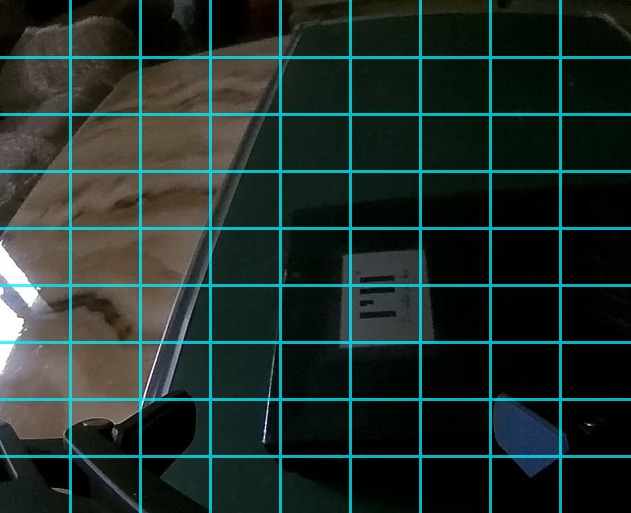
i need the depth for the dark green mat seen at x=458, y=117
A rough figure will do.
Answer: About 46 cm.
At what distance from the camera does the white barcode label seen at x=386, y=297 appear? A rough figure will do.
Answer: About 25 cm.
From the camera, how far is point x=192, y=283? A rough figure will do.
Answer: About 37 cm.
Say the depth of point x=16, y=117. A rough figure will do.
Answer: About 115 cm.
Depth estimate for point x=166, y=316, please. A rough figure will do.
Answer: About 37 cm.
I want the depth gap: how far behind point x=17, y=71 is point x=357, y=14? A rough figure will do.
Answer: About 57 cm.
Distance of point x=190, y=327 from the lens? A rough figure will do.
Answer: About 34 cm.
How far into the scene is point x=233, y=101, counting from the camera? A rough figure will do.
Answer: About 62 cm.
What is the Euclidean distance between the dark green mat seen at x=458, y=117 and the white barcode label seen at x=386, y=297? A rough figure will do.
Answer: About 29 cm.
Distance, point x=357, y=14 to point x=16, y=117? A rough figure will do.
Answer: About 135 cm.
